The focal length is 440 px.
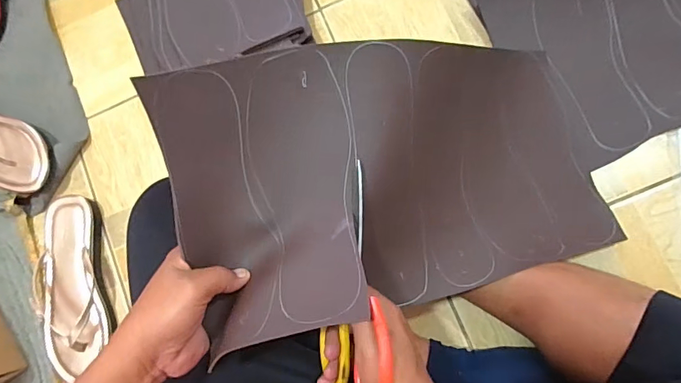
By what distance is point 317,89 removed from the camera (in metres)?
0.39

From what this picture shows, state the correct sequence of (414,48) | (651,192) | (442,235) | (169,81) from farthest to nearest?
(651,192) > (442,235) > (414,48) > (169,81)

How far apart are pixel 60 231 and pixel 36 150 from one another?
0.384 ft

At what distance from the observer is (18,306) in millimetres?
600

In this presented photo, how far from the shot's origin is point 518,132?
0.53m

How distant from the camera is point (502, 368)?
46.1 cm

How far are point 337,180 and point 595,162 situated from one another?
0.36 meters

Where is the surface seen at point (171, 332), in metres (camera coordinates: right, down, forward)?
(-0.126, 0.106, 0.319)

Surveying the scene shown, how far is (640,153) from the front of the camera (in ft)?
1.78

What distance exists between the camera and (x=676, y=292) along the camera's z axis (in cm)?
50.4

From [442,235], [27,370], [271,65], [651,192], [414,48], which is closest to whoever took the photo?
[271,65]

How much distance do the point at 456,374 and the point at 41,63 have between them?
0.73m

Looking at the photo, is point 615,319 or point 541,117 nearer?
point 615,319

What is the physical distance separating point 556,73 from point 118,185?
24.15 inches

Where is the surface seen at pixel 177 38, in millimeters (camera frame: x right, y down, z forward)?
(-218, -204, 595)

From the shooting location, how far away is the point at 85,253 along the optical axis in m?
0.58

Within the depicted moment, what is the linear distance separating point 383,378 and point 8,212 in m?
0.58

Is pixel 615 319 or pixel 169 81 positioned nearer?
pixel 169 81

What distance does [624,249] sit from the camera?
0.52 metres

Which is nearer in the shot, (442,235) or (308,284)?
(308,284)

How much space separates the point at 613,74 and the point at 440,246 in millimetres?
338

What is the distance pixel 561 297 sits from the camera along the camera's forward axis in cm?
42.6

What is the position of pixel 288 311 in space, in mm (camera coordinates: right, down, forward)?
(-40, 94, 333)
